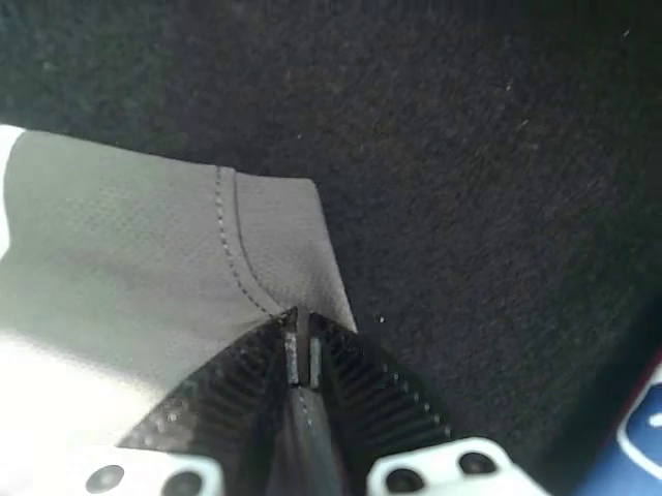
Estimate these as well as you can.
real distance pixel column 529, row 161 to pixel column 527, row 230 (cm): 2
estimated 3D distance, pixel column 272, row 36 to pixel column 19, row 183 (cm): 8
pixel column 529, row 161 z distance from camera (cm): 14
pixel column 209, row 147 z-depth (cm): 13
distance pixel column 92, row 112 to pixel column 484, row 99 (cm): 11
